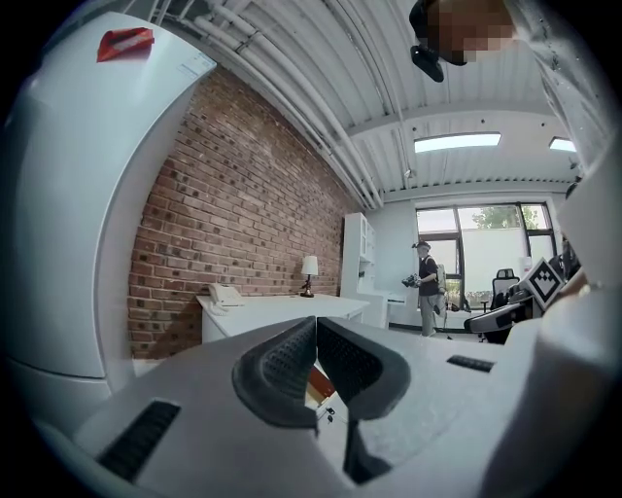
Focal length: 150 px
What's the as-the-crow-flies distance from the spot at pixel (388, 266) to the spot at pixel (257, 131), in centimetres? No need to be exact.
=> roughly 301 cm
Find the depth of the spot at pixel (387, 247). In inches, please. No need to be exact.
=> roughly 114 in
